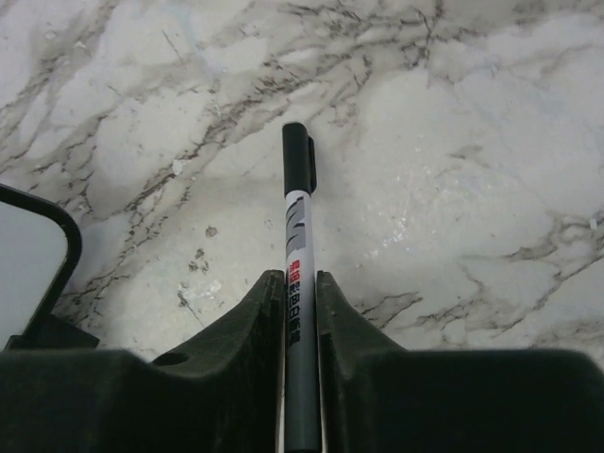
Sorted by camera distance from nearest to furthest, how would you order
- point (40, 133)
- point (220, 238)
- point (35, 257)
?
point (35, 257) < point (220, 238) < point (40, 133)

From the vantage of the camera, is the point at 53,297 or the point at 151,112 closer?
the point at 53,297

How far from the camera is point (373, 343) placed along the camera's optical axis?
82 mm

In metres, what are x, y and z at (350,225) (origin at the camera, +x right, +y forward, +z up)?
(0.022, 0.185, 0.001)

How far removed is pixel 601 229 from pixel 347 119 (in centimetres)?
11.8

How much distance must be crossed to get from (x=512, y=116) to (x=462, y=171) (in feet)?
0.107

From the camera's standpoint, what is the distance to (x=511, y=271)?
0.559 feet

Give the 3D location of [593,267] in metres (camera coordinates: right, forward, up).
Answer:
(0.121, 0.165, -0.017)

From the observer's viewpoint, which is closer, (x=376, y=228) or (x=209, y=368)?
(x=209, y=368)

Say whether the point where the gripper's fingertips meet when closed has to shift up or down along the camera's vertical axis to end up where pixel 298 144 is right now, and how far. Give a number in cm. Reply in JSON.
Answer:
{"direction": "up", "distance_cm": 5.5}

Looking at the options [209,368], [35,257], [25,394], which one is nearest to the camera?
[25,394]

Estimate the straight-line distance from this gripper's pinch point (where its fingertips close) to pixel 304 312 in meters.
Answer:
0.025

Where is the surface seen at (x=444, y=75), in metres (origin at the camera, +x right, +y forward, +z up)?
(0.065, 0.184, 0.068)

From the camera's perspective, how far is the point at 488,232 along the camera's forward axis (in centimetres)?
17.4

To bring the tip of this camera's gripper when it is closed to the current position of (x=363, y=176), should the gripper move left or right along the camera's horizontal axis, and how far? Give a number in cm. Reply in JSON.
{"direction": "right", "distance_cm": 2.8}

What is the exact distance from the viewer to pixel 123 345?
200 mm

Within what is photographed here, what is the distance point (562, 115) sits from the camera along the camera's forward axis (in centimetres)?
17.3

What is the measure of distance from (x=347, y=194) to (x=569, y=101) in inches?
4.10

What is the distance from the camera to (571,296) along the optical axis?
16.5cm

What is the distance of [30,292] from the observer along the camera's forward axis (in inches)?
6.72

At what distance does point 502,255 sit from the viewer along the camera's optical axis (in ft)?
0.564

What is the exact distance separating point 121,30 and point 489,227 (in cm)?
20.9

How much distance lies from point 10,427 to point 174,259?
173 millimetres

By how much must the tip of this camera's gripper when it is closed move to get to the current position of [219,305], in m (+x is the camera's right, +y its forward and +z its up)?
(-0.038, 0.044, -0.017)

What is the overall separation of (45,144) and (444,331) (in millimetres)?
220

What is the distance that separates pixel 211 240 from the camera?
0.197 meters

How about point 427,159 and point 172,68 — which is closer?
point 427,159
